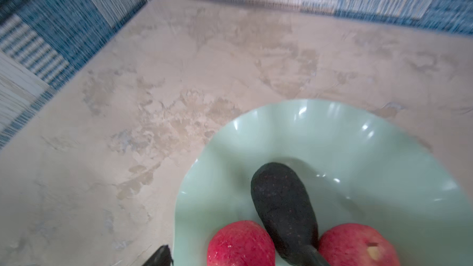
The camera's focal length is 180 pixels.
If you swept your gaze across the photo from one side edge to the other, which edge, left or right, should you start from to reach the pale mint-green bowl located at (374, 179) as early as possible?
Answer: right
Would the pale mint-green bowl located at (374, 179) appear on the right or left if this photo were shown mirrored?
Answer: left
